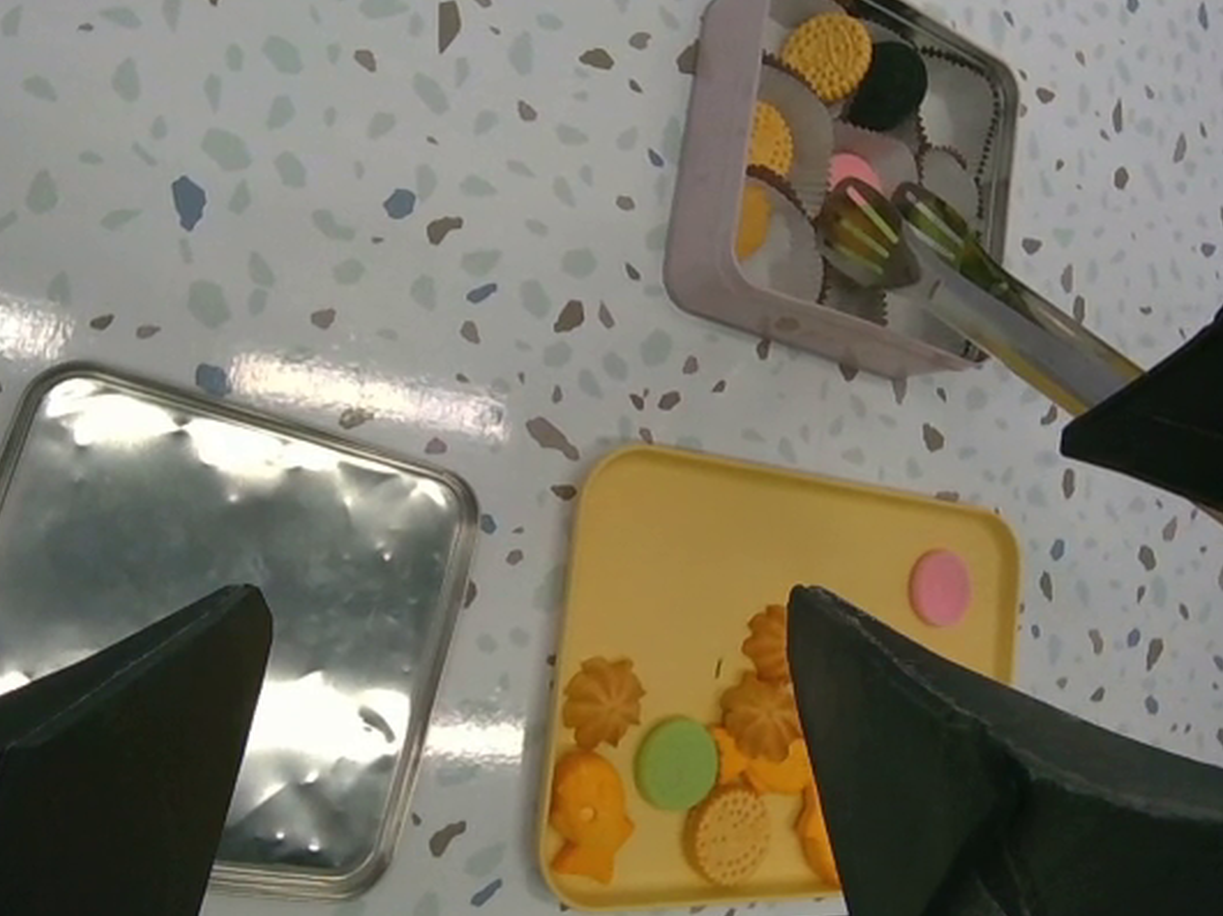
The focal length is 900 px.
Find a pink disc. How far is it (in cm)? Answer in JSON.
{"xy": [940, 589], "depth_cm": 52.7}
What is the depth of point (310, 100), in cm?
38.7
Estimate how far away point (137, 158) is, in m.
0.356
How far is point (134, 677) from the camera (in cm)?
10.1
